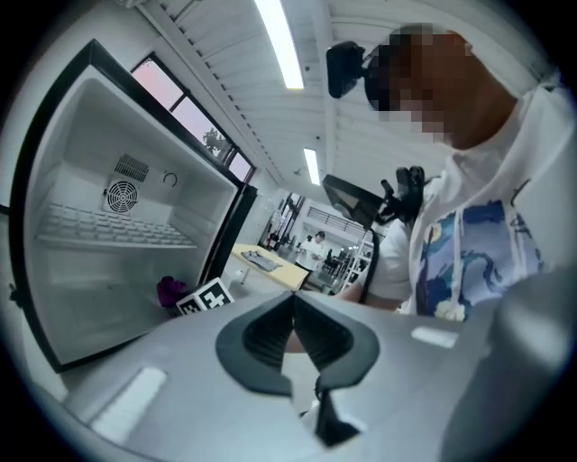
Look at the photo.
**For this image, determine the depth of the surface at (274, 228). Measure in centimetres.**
About 411.2 centimetres

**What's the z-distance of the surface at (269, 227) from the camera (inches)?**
About 161.2 inches

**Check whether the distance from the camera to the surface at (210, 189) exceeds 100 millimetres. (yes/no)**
Yes

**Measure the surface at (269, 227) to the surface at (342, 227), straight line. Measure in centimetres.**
About 215.1 centimetres

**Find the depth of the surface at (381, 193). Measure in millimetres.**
About 2362 millimetres

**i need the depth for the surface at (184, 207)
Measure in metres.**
About 0.305 metres

